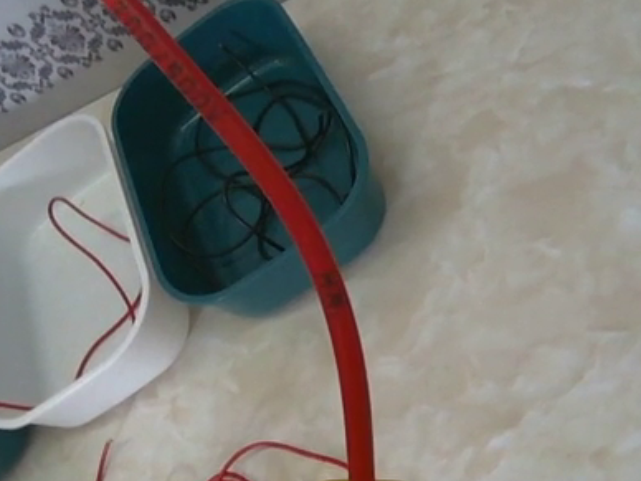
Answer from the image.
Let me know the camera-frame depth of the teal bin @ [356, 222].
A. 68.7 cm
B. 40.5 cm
B.
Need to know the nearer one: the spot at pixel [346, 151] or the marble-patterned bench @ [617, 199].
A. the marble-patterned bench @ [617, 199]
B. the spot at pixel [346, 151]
A.
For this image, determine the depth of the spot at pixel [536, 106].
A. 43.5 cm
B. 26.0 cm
A.
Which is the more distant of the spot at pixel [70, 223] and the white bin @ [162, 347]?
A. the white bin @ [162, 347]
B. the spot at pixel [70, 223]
B.
